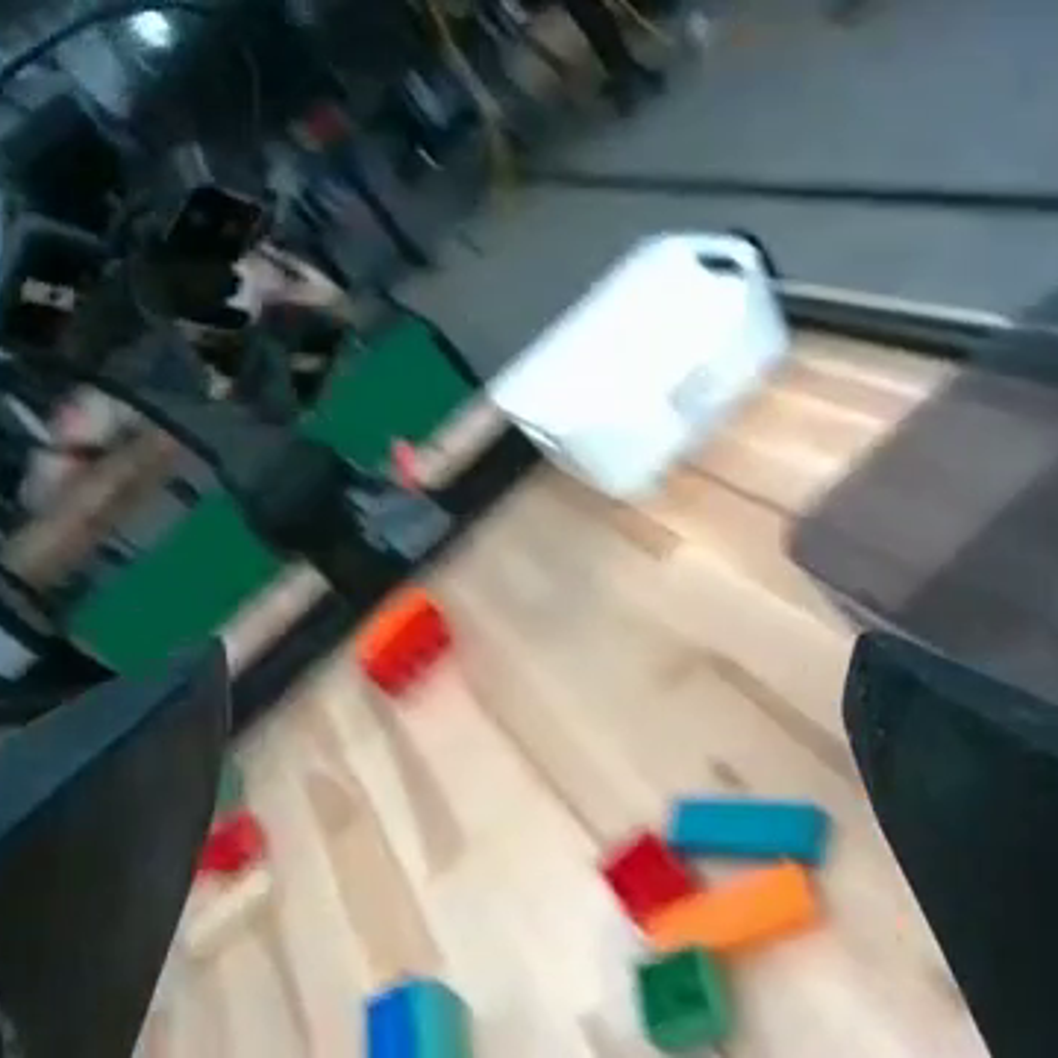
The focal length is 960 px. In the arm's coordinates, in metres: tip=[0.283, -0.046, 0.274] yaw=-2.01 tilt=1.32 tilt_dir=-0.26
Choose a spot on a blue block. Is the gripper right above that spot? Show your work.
Blue block: at (739, 827)
Going straight down, the gripper lands: below the picture
Error right in the picture ≈ -0.065 m
Error up in the picture ≈ 0.163 m
Picture right, in the arm's axes = (cos(yaw), sin(yaw)) = (cos(-2.01), sin(-2.01)) = (-0.425, -0.905)
Picture up, in the arm's axes = (-sin(yaw), cos(yaw)) = (0.905, -0.425)
Move = error right × picture right + error up × picture up = -0.065 × (-0.425, -0.905) + 0.163 × (0.905, -0.425) = (0.175, -0.010) m
Target = tip + move = (0.283, -0.046) + (0.175, -0.010) = (0.458, -0.056) m
Length of the move = √(0.175² + (-0.010)²) = 0.175 m
Lined up (within 0.02 m)? 0.175 ≥ 0.02, so no
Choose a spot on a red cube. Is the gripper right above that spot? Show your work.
Red cube: at (645, 871)
Going straight down, the gripper lands: below the picture
Error right in the picture ≈ -0.109 m
Error up in the picture ≈ 0.155 m
Picture right, in the arm's axes = (cos(yaw), sin(yaw)) = (cos(-2.01), sin(-2.01)) = (-0.425, -0.905)
Picture up, in the arm's axes = (-sin(yaw), cos(yaw)) = (0.905, -0.425)
Move = error right × picture right + error up × picture up = -0.109 × (-0.425, -0.905) + 0.155 × (0.905, -0.425) = (0.187, 0.033) m
Target = tip + move = (0.283, -0.046) + (0.187, 0.033) = (0.470, -0.013) m
Length of the move = √(0.187² + 0.033²) = 0.190 m
Lined up (within 0.02 m)? 0.190 ≥ 0.02, so no
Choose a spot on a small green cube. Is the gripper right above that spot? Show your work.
Small green cube: at (686, 1003)
Going straight down, the gripper lands: below the picture
Error right in the picture ≈ -0.101 m
Error up in the picture ≈ 0.097 m
Picture right, in the arm's axes = (cos(yaw), sin(yaw)) = (cos(-2.01), sin(-2.01)) = (-0.425, -0.905)
Picture up, in the arm's axes = (-sin(yaw), cos(yaw)) = (0.905, -0.425)
Move = error right × picture right + error up × picture up = -0.101 × (-0.425, -0.905) + 0.097 × (0.905, -0.425) = (0.131, 0.050) m
Target = tip + move = (0.283, -0.046) + (0.131, 0.050) = (0.414, 0.004) m
Length of the move = √(0.131² + 0.050²) = 0.140 m
Lined up (within 0.02 m)? 0.140 ≥ 0.02, so no
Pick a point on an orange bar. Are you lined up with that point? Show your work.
Orange bar: at (756, 909)
Going straight down, the gripper lands: below the picture
Error right in the picture ≈ -0.066 m
Error up in the picture ≈ 0.125 m
Picture right, in the arm's axes = (cos(yaw), sin(yaw)) = (cos(-2.01), sin(-2.01)) = (-0.425, -0.905)
Picture up, in the arm's axes = (-sin(yaw), cos(yaw)) = (0.905, -0.425)
Move = error right × picture right + error up × picture up = -0.066 × (-0.425, -0.905) + 0.125 × (0.905, -0.425) = (0.141, 0.007) m
Target = tip + move = (0.283, -0.046) + (0.141, 0.007) = (0.424, -0.039) m
Length of the move = √(0.141² + 0.007²) = 0.141 m
Lined up (within 0.02 m)? 0.141 ≥ 0.02, so no
